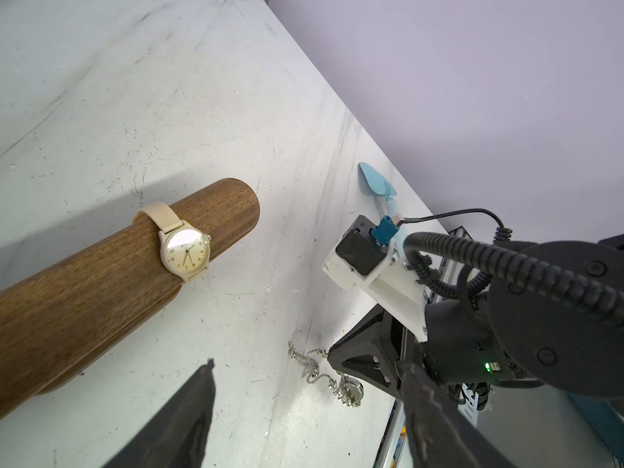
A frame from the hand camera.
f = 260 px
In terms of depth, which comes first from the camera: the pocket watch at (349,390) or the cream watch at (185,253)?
The cream watch is closest.
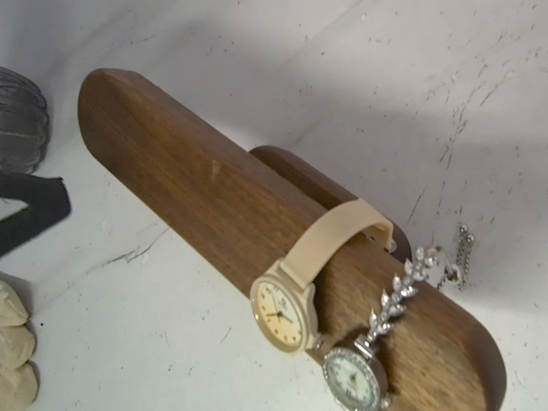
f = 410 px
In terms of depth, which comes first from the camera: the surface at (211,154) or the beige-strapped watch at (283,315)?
The beige-strapped watch at (283,315) is closest.
